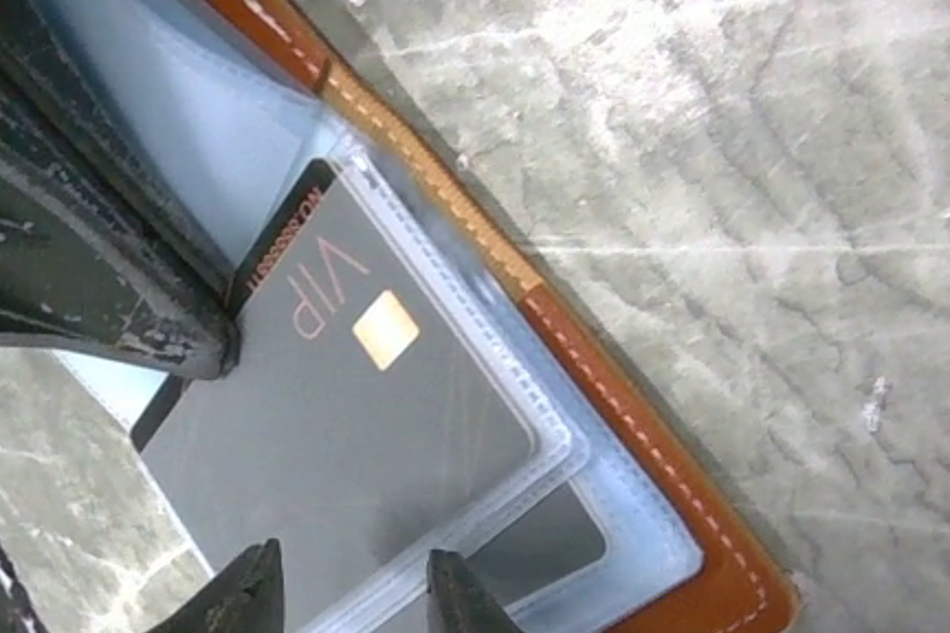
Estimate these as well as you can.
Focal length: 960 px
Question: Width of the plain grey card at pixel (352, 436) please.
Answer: 4.8 cm

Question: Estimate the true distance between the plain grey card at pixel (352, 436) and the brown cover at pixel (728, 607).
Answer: 6.4 cm

